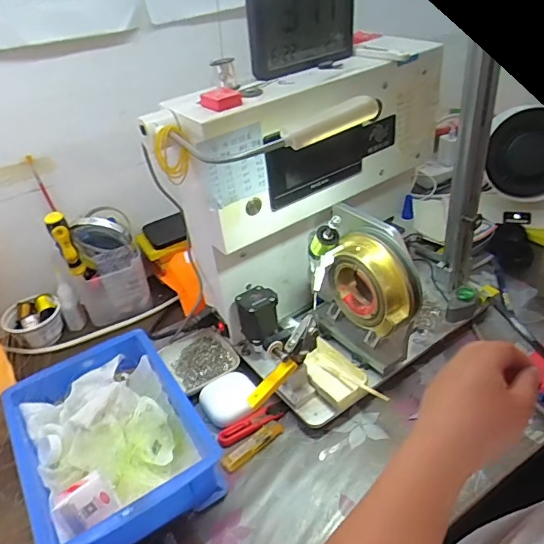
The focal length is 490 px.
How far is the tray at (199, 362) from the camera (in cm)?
66.2
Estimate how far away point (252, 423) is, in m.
0.578
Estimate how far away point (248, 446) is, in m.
0.554
